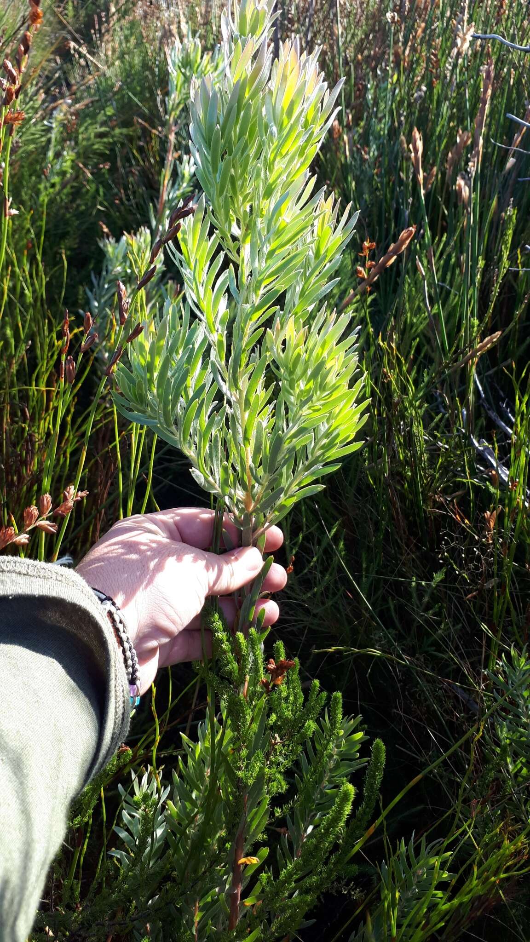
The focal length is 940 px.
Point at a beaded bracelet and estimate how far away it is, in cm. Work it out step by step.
Pixel: (123, 642)
Endpoints: (98, 589), (137, 705)
Size in pixels = sqrt((137 - 98)**2 + (705 - 589)**2) = 122 px
True size ~ 6.7 cm
Depth = focal length * true size / size in pixels = 940 * 6.7 / 122 = 51.6 cm
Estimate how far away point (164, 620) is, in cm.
54.2
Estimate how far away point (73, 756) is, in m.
0.463
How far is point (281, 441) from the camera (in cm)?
48.0
